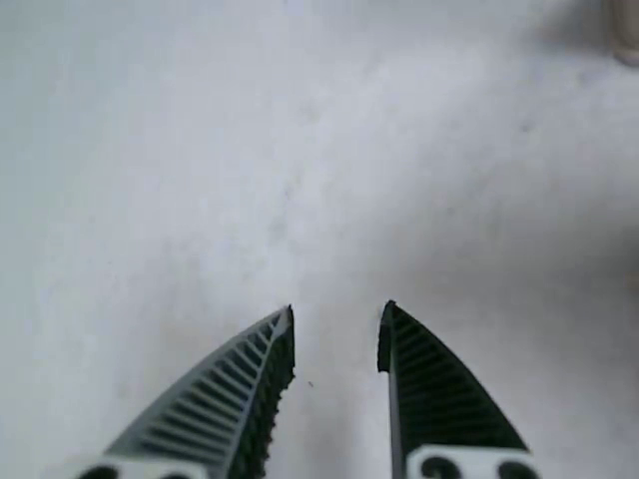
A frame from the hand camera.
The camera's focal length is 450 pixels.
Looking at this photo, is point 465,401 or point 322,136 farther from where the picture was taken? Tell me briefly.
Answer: Farther: point 322,136
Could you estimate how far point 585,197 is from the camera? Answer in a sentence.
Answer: That's 157 millimetres.
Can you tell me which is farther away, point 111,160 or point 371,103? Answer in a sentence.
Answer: Point 111,160 lies farther out.
